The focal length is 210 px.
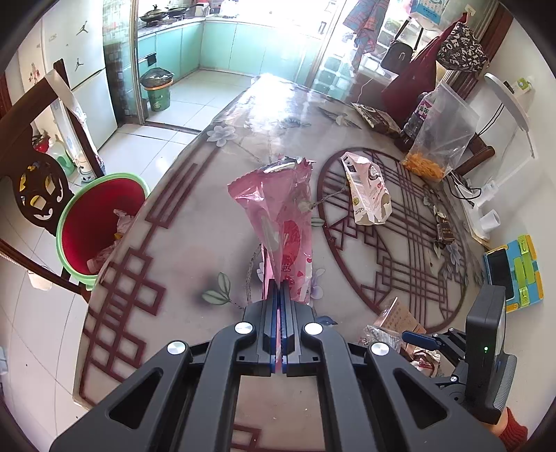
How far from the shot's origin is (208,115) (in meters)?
1.533

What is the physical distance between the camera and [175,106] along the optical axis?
1.530m

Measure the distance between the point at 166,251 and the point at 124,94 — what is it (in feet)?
5.931

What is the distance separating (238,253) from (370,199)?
0.235 m

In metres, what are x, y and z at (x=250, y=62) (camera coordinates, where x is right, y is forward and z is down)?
(-0.334, 1.910, -2.026)

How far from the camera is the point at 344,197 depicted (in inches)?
13.96

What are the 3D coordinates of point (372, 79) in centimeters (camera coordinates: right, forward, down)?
(48.2, 80.7, -79.6)

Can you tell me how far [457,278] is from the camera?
346 millimetres

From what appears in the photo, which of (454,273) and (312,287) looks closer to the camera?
(312,287)

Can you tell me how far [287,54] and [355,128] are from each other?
2.113 m

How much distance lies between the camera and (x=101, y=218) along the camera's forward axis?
0.397m

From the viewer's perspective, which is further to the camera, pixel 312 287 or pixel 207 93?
pixel 207 93

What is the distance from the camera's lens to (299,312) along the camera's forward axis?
97mm

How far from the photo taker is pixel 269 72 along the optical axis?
78.53 inches

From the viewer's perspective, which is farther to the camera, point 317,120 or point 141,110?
point 141,110

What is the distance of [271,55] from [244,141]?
2332 mm

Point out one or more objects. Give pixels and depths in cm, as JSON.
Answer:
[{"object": "pink snack bag", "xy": [281, 212], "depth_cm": 11.5}, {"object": "red bin", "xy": [101, 222], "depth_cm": 39.8}]

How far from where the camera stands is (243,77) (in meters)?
2.040
